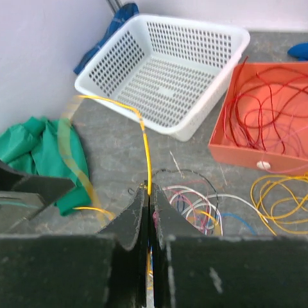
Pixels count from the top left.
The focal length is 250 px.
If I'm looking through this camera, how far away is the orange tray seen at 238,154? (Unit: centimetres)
42.2 cm
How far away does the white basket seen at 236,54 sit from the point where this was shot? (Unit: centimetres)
45.5 cm
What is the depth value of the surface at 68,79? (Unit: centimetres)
77.3 cm
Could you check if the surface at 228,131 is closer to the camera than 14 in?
No
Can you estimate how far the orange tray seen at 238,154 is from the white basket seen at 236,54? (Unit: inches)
7.3 in
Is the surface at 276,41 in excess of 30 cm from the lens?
Yes
